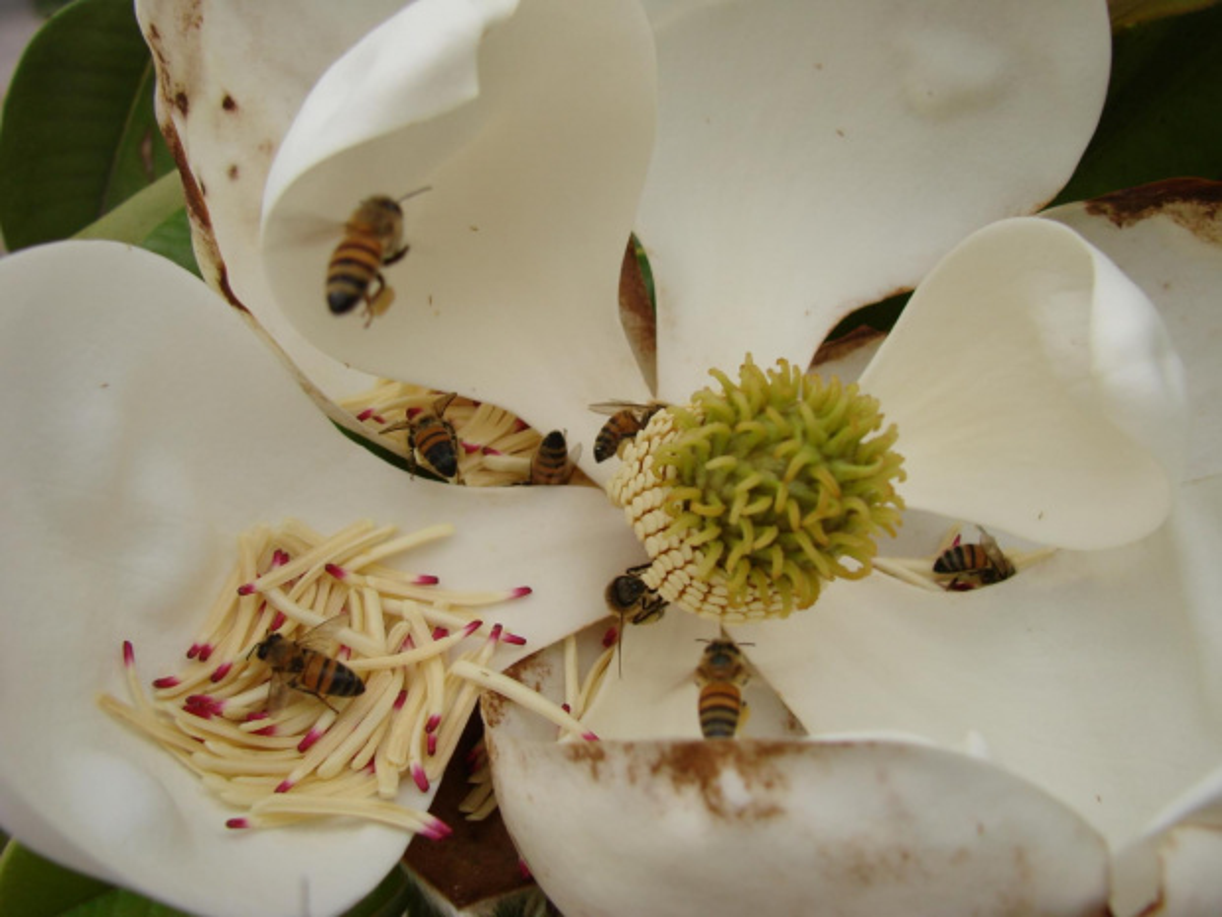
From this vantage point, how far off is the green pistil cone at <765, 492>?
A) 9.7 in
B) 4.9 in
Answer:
A)
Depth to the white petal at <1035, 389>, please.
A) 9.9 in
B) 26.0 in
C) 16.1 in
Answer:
A)
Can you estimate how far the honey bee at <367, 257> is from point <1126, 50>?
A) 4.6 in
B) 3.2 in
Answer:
A)
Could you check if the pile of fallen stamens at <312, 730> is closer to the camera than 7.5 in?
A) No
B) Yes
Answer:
A)
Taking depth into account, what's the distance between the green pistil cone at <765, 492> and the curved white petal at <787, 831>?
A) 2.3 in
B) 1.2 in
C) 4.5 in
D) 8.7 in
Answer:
A)
